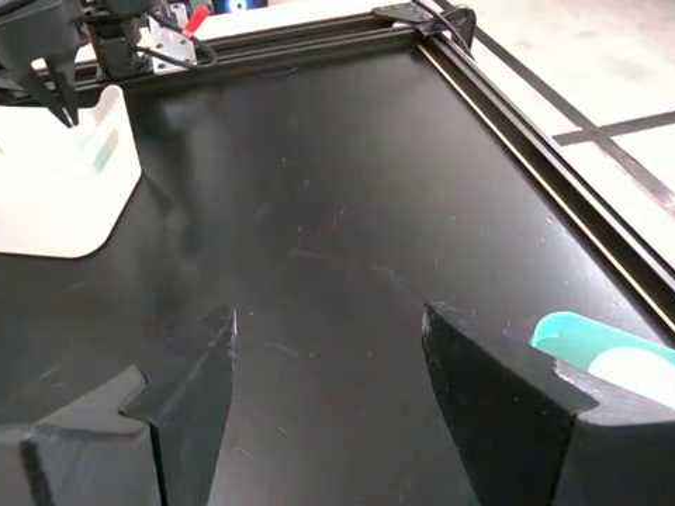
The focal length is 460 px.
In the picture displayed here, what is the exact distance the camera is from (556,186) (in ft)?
1.391

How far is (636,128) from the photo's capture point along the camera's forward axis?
79.43 inches

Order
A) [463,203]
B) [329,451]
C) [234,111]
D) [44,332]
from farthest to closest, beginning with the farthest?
1. [234,111]
2. [463,203]
3. [44,332]
4. [329,451]

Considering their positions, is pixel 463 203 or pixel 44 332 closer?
pixel 44 332

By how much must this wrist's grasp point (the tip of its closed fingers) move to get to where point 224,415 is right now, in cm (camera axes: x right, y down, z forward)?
(-2.3, 1.6, -1.7)

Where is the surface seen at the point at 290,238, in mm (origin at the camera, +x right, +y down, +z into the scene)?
(-41, -12, 384)

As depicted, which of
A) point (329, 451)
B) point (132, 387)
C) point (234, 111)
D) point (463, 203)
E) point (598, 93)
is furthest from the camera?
point (598, 93)

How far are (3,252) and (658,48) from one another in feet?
9.912

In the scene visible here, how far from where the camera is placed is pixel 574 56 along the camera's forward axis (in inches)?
95.84

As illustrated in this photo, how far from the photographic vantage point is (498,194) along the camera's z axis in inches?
16.52

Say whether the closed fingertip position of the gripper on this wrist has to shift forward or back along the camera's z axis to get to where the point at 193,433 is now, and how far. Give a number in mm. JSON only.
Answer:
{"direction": "back", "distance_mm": 37}

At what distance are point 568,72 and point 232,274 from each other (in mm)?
2483

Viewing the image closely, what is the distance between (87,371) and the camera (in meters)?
0.303

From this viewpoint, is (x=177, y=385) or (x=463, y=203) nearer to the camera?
(x=177, y=385)

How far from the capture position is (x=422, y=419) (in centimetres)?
28.8

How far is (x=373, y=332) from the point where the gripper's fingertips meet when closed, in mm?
222

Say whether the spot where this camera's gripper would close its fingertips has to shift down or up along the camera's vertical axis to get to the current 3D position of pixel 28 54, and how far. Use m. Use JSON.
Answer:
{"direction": "up", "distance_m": 0.138}

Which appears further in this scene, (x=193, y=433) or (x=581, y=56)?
(x=581, y=56)

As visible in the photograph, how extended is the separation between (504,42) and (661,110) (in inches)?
33.44

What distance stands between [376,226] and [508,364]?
32.0 cm

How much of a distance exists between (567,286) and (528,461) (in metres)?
0.318

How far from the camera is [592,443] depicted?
5.8cm

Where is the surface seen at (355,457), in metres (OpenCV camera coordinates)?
(0.010, 0.121, 0.272)

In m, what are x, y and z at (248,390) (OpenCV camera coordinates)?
(-0.059, 0.090, 0.298)

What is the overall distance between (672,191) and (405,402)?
1.902m

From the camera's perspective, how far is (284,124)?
0.493m

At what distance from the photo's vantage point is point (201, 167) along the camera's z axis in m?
0.445
